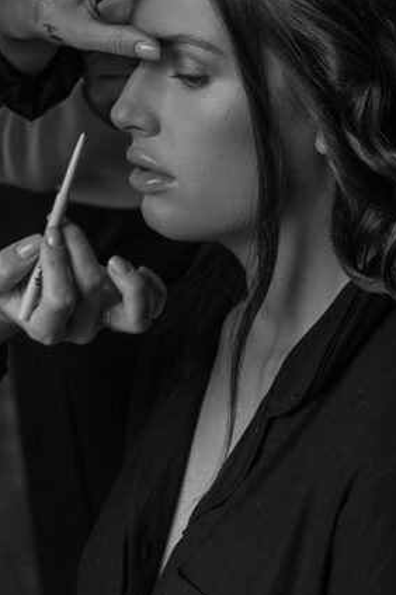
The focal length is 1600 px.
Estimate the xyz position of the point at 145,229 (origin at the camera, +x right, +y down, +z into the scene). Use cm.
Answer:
(-5, -7, 166)

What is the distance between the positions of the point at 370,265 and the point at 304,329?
0.10 m

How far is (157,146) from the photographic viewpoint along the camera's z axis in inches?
46.7

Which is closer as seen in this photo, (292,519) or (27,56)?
(292,519)

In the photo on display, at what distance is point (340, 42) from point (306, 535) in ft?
1.12

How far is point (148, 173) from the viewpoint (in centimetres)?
120

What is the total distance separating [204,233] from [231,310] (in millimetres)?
154

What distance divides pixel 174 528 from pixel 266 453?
0.15 meters

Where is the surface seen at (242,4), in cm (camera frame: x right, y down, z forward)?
(3, -21, 114)

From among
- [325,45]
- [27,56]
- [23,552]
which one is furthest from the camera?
[23,552]

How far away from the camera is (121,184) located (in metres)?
1.58

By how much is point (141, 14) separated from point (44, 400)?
833 millimetres

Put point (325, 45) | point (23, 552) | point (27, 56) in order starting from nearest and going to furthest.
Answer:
1. point (325, 45)
2. point (27, 56)
3. point (23, 552)

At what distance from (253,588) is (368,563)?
0.39ft

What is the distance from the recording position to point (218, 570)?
117cm

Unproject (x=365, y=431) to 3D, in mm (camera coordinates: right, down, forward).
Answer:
(114, 92, 1098)

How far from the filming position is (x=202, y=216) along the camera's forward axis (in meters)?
1.19

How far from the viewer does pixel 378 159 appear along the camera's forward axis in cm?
112

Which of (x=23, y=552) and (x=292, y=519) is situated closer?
(x=292, y=519)

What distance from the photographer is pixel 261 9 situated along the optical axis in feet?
3.71

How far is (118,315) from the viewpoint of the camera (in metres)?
1.21

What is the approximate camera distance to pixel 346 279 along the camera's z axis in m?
1.20
